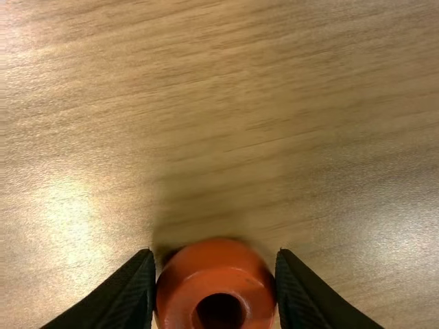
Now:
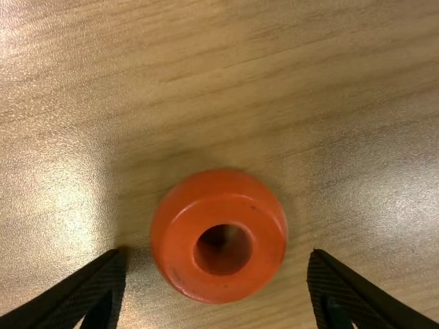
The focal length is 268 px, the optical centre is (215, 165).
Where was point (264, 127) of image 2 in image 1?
[256, 203]
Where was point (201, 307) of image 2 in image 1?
out of view
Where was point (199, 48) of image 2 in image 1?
[203, 135]
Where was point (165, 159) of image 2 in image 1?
[167, 226]
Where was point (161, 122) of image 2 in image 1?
[166, 195]
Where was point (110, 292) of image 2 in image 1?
on the gripper
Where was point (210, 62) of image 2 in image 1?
[212, 146]
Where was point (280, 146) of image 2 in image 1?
[271, 219]
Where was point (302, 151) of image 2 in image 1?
[290, 224]
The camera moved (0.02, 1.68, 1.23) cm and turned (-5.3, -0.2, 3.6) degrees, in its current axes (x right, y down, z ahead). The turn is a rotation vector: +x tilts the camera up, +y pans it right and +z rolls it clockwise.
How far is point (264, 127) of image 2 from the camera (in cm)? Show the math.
Match in image 1: (256, 203)
Lens distortion: small
With the camera's turn undone = (256, 203) rotated by (5.3, 0.2, -3.6) degrees = (258, 175)
Disparity in y = 175 - 127 = 48 px
Pixels from centre = 175 - 165 = 10 px
Depth = (focal length * move down - pixels from centre * move ahead) / disparity = (268 * 1.68 - 10 * 1.23) / 48 = (450.24 - 12.3) / 48 = 437.94 / 48 = 9.1 cm
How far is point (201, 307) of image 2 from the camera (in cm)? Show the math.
Match in image 1: out of view, so can't triangulate
Estimated depth: about 10.8 cm
